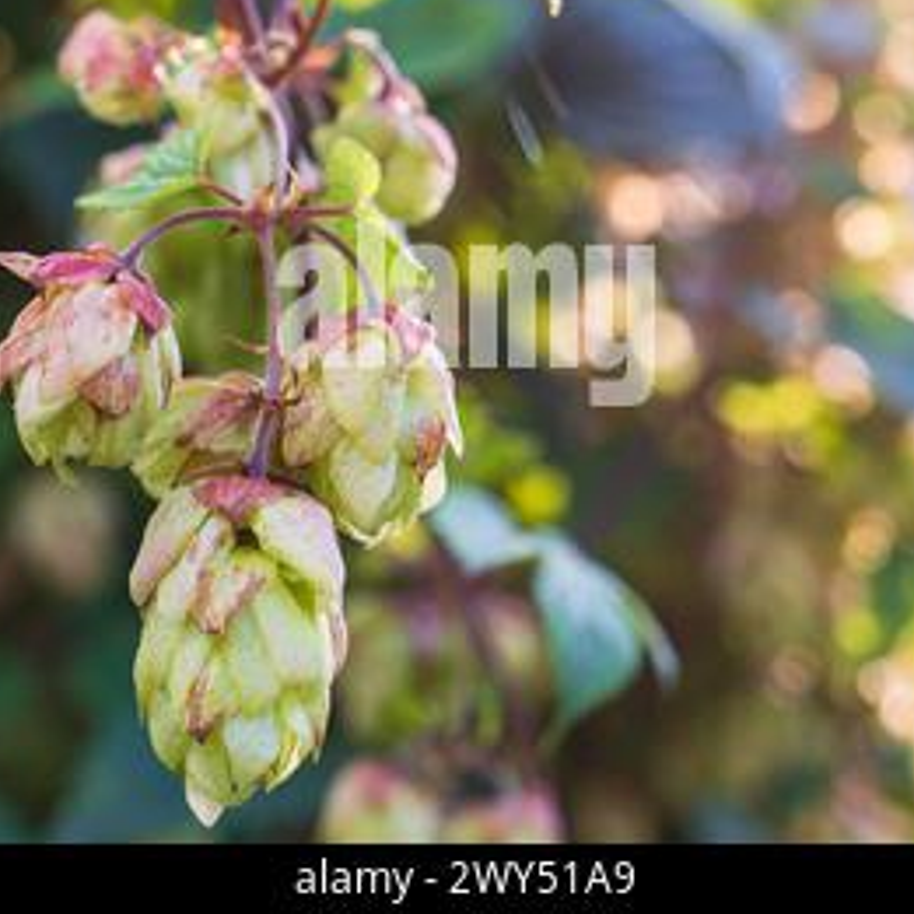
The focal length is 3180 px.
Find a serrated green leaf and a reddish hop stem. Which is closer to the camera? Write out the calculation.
Serrated green leaf: at (593, 632), depth ≈ 46.3 cm
Reddish hop stem: at (271, 351), depth ≈ 35.4 cm
Comparison: 35.4 < 46.3
Closer to the camera: reddish hop stem
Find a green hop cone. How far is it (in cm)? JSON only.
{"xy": [236, 635], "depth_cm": 34.6}
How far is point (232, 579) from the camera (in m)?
0.345
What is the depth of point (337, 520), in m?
0.355
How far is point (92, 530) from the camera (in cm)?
58.3
